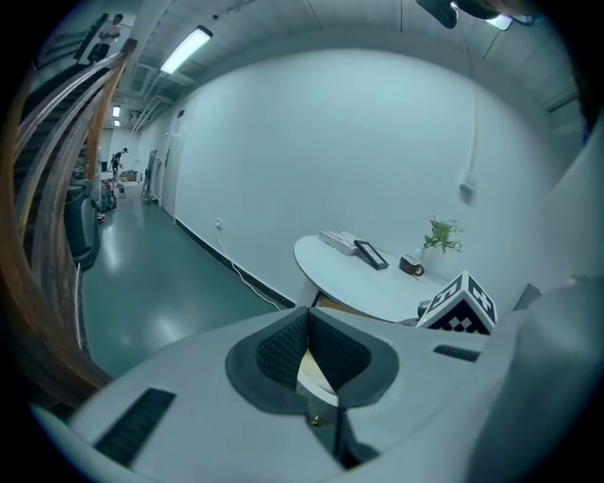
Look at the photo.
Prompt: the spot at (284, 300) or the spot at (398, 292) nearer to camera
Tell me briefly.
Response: It's the spot at (398, 292).

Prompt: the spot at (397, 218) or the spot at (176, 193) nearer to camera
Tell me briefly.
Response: It's the spot at (397, 218).

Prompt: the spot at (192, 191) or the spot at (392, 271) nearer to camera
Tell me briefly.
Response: It's the spot at (392, 271).

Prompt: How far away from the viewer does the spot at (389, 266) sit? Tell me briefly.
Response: I'd say 57.7cm.

